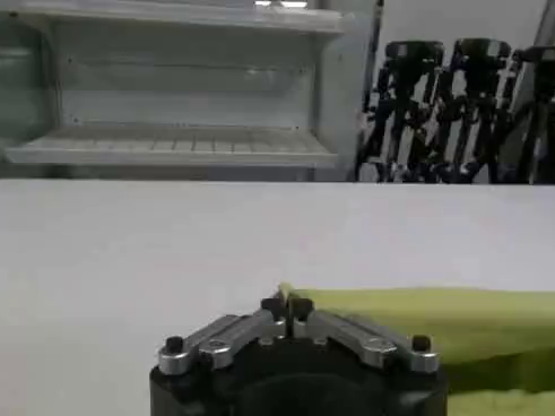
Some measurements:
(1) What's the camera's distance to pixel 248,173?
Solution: 141.5 cm
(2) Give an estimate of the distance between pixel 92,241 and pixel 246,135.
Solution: 92.8 cm
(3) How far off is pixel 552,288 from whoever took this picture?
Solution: 37.1 cm
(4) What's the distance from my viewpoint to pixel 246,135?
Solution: 127.7 cm
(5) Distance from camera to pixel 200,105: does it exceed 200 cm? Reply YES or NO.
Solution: NO
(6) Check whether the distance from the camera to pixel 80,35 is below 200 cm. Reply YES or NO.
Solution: YES
